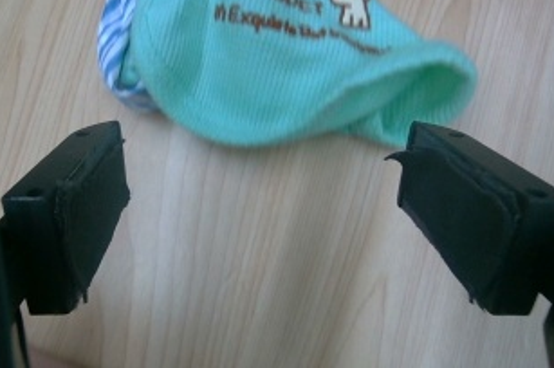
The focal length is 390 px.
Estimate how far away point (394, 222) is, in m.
0.17
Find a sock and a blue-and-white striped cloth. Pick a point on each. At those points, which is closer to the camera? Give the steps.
Sock: pixel (273, 56), depth ≈ 17.2 cm
Blue-and-white striped cloth: pixel (132, 98), depth ≈ 19.3 cm
Depths: 17.2 < 19.3
Closer to the camera: sock
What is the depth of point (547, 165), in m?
0.16
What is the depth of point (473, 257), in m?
0.08
